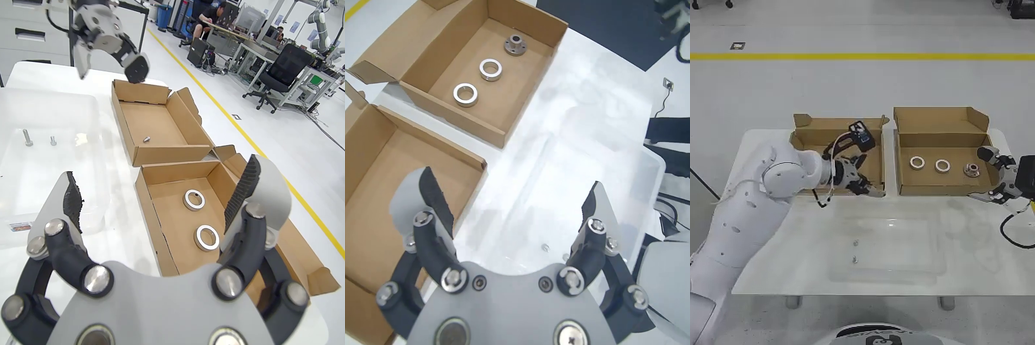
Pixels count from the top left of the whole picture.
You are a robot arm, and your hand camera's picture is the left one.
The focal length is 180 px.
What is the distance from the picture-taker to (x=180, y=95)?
679mm

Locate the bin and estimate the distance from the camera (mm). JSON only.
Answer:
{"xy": [49, 94], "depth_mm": 359}

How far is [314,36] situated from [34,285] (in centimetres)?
525.8

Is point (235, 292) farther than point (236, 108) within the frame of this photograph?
No

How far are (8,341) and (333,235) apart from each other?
2302mm

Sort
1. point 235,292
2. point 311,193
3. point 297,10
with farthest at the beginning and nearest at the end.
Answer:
1. point 297,10
2. point 311,193
3. point 235,292

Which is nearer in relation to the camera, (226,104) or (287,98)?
(226,104)

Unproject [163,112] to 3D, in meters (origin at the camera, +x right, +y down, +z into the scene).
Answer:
(-0.041, -0.224, 0.638)

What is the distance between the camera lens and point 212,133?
6.704ft

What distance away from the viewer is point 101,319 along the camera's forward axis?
5.2 cm

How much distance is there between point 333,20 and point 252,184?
5265 mm

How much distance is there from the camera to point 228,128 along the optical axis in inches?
88.23

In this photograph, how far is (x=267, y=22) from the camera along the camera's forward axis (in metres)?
3.687

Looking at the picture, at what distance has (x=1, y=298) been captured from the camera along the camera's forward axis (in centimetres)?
21.3

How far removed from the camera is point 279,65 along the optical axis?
2900 mm

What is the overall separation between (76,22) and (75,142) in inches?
9.92

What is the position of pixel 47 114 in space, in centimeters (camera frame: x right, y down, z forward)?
(-30.5, -13.9, 39.6)

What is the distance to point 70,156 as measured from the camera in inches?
15.11
